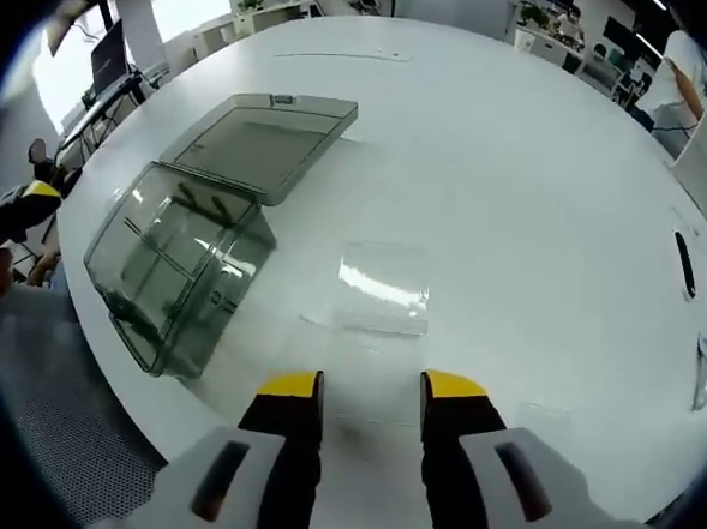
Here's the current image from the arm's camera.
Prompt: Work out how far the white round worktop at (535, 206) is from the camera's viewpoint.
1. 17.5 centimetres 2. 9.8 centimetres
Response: 1. 17.5 centimetres

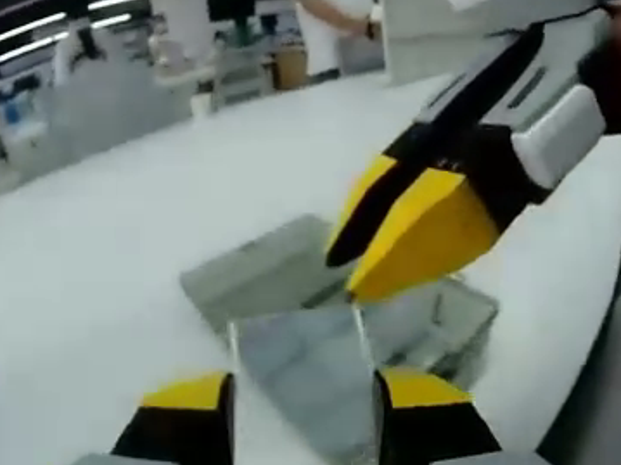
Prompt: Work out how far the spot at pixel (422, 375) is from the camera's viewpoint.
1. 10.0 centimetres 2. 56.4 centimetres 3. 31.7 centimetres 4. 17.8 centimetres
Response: 1. 10.0 centimetres

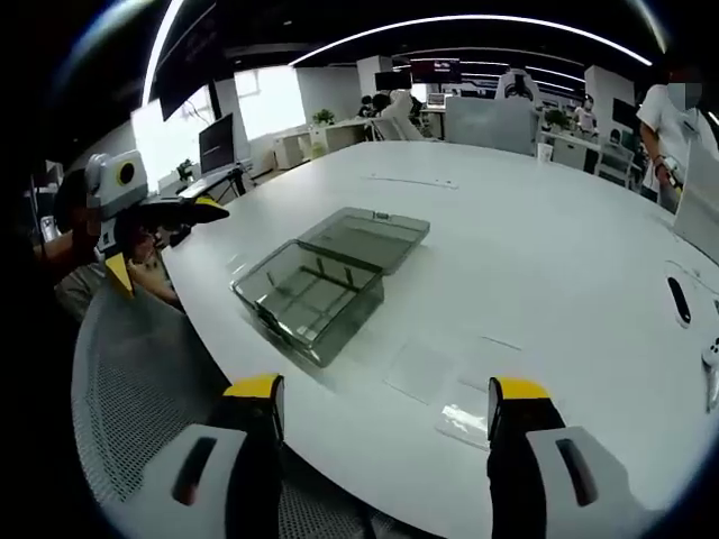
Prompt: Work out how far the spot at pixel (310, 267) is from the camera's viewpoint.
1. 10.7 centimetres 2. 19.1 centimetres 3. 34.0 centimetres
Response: 3. 34.0 centimetres

